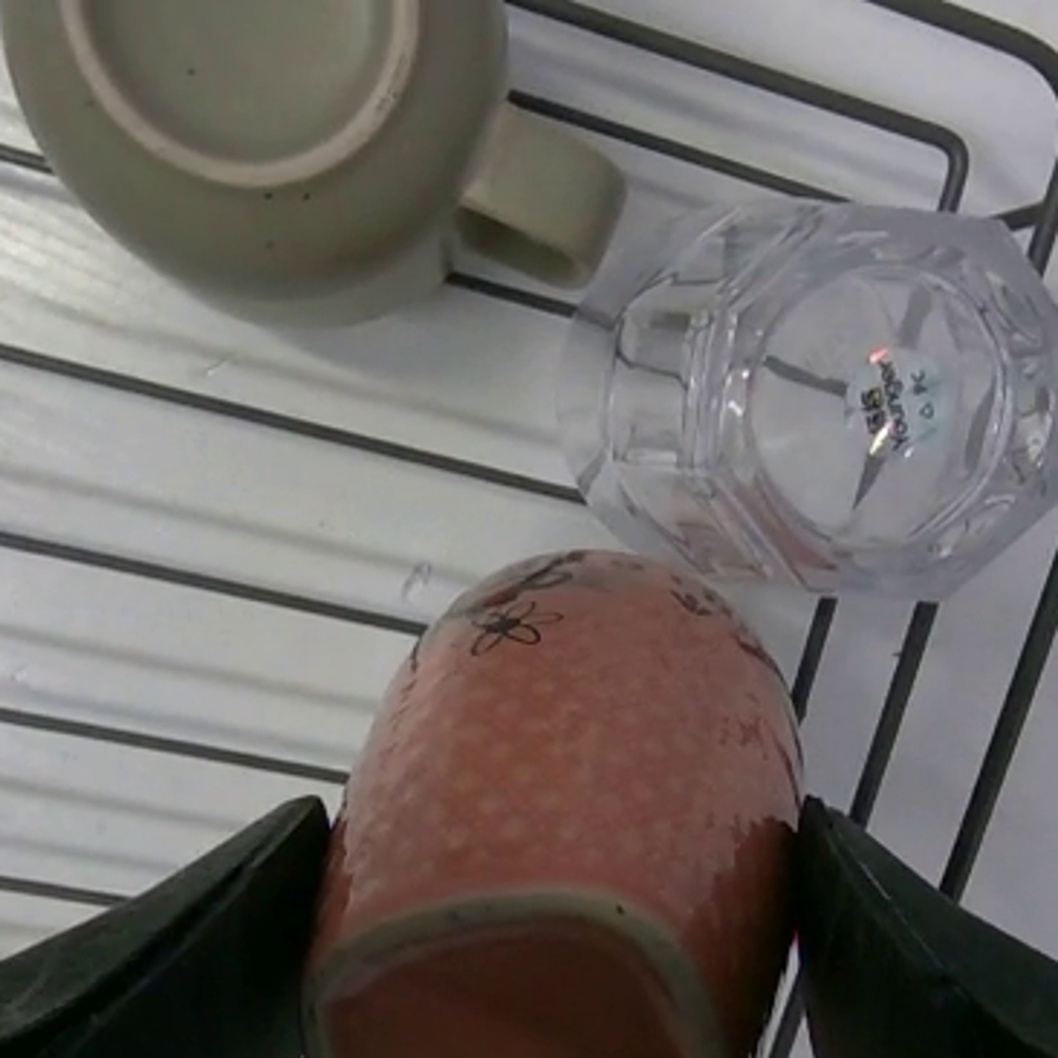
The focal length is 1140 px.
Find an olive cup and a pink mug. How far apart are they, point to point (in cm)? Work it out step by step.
Olive cup: pixel (247, 114), depth ≈ 13.2 cm
Pink mug: pixel (562, 842), depth ≈ 11.5 cm
Gap in the image plane ≈ 9.1 cm
Depth gap = 13.2 - 11.5 = 1.7 cm
Distance = √(gap in the image plane² + depth gap²) = √(9.1² + 1.7²) = 9.3 cm
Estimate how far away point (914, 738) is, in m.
0.249
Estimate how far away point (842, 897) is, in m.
0.117
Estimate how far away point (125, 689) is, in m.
0.220
